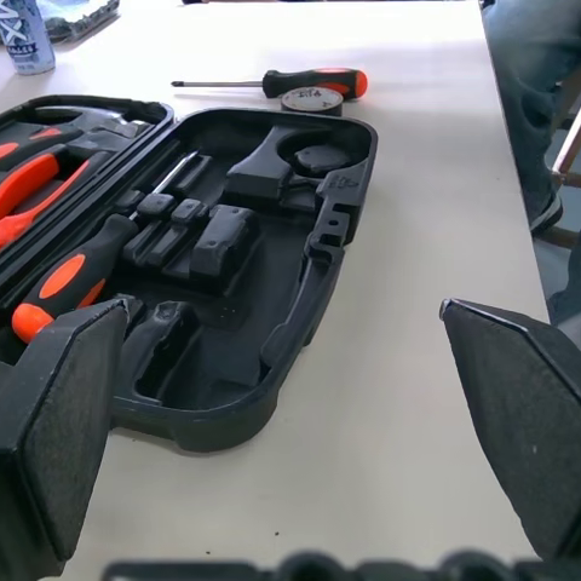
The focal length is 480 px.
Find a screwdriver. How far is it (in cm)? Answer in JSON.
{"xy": [349, 81], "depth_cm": 37.4}
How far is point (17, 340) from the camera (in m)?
0.205
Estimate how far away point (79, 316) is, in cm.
8.5
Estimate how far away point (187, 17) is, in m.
0.597
